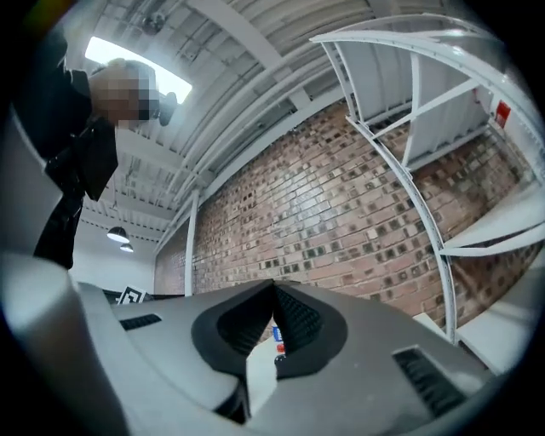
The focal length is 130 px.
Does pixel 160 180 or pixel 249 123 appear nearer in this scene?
pixel 249 123

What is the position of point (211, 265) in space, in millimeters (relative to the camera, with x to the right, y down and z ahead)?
(-715, 586, 1382)

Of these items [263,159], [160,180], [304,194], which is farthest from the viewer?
[160,180]

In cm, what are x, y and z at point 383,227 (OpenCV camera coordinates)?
(55.5, 6.1, 52.6)

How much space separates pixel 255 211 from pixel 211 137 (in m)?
1.53

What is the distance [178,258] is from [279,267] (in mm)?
2703

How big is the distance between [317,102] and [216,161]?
1869mm

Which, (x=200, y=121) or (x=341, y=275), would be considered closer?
(x=341, y=275)

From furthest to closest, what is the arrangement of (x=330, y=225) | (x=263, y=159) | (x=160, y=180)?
(x=160, y=180) > (x=263, y=159) > (x=330, y=225)

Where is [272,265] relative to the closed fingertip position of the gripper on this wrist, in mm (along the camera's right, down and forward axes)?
(4, 298, 770)

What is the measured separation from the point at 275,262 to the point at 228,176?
1.36 meters

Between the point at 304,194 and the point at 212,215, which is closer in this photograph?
the point at 304,194

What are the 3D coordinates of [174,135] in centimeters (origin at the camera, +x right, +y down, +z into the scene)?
(-152.7, -124.0, 152.6)

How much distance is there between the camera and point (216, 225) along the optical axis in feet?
5.06

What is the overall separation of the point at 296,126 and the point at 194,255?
2.20 m

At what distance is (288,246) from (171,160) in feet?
7.07

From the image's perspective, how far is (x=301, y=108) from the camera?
46.32 inches

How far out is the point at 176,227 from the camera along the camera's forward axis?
9.982 ft

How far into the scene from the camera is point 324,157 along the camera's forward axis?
0.85 m

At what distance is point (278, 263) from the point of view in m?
0.85

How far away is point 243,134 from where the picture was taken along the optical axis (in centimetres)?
178.6

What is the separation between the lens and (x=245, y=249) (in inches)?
43.04

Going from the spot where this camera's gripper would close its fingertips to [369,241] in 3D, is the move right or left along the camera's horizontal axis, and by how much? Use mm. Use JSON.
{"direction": "right", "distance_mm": 494}

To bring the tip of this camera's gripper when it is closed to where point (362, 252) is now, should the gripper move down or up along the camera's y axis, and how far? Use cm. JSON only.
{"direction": "down", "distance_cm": 13.4}

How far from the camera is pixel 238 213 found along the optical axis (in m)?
1.30

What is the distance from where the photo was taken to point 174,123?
1.37m

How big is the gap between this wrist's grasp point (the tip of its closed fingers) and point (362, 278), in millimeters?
666
